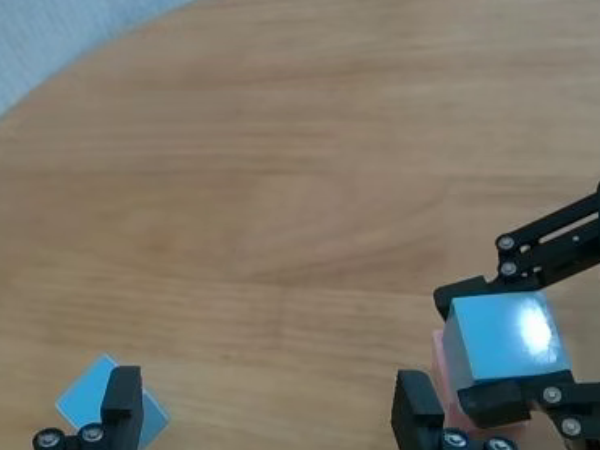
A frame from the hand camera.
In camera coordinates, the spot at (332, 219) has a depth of 13.4 inches.
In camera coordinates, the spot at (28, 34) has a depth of 17.9 inches.
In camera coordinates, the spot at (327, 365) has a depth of 11.3 inches.
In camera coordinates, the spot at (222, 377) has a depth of 11.5 inches.
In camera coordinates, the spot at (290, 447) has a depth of 10.5 inches.
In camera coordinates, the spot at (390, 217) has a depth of 13.2 inches.
